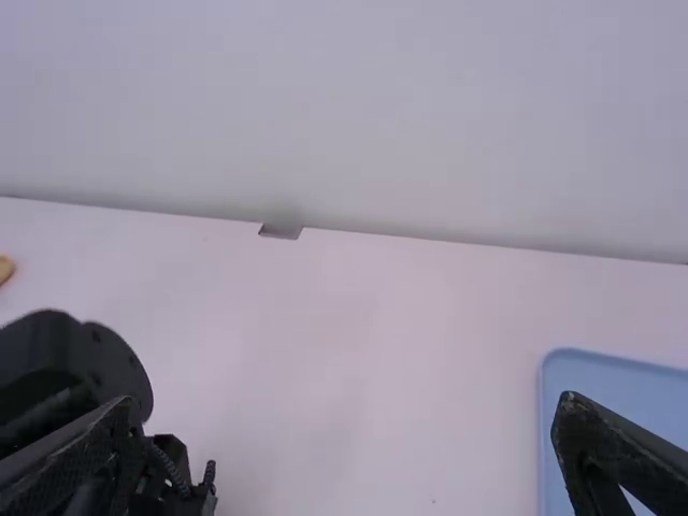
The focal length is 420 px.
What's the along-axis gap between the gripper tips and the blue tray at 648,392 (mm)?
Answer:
246 millimetres in the pointing direction.
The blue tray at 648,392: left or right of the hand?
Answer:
That's right.
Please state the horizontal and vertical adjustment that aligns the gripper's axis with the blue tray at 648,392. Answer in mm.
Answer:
Move 298 millimetres right and 223 millimetres down.
